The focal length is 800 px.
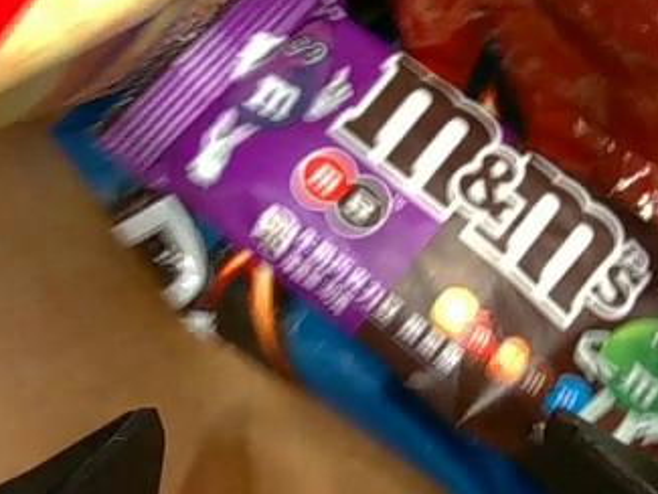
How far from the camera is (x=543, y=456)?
0.473 feet

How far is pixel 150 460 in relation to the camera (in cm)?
14.0

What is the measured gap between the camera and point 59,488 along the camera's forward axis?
0.10 m

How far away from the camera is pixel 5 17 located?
0.10 m
